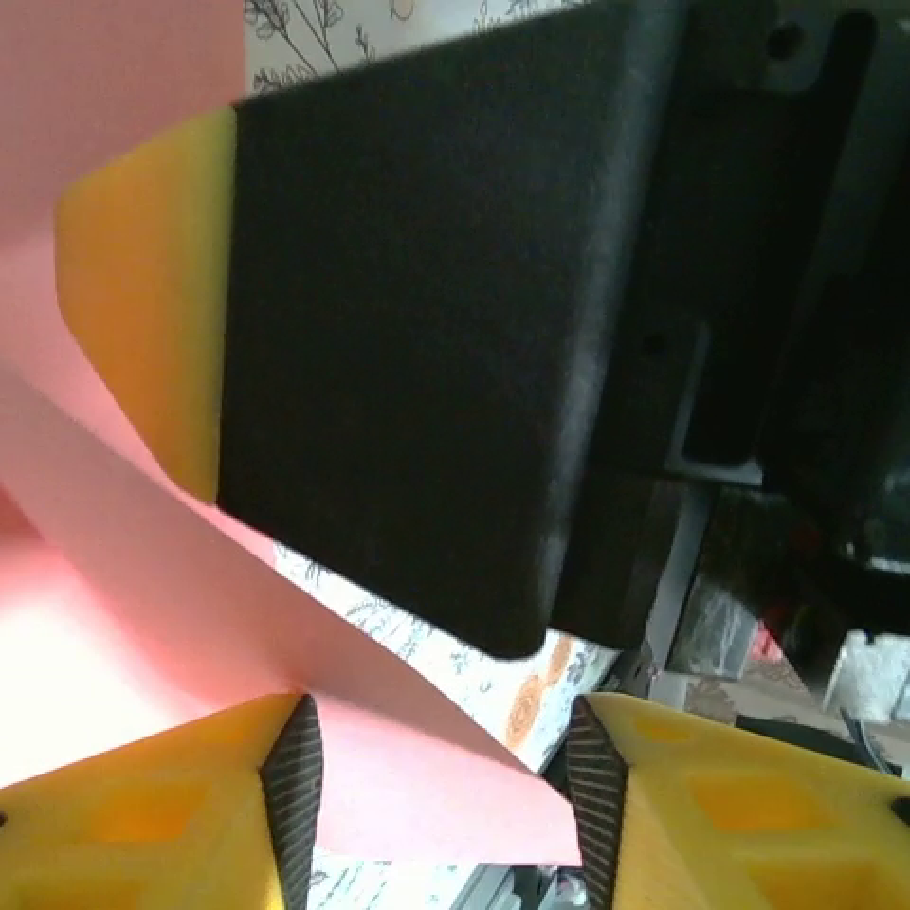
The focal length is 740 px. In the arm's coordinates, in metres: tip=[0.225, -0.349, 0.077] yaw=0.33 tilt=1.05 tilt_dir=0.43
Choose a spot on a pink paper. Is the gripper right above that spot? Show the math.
Pink paper: pixel (0, 643)
Spot straight below the gripper: (132, 602)
Offset right in the picture: about -0.020 m
Offset up in the picture: about 0.004 m
Picture right, in the arm's axes = (cos(yaw), sin(yaw)) = (cos(0.33), sin(0.33)) = (0.946, 0.324)
Picture up, in the arm's axes = (-sin(yaw), cos(yaw)) = (-0.324, 0.946)
Move = offset right * picture right + offset up * picture up = -0.020 * (0.946, 0.324) + 0.004 * (-0.324, 0.946) = (-0.020, -0.003) m
Goal = tip + move = (0.225, -0.349) + (-0.020, -0.003) = (0.205, -0.352) m
Distance to move = sqrt((-0.020)^2 + (-0.003)^2) = 0.02022 m
Lined up (within 0.02 m)? 0.02022 >= 0.02, so no
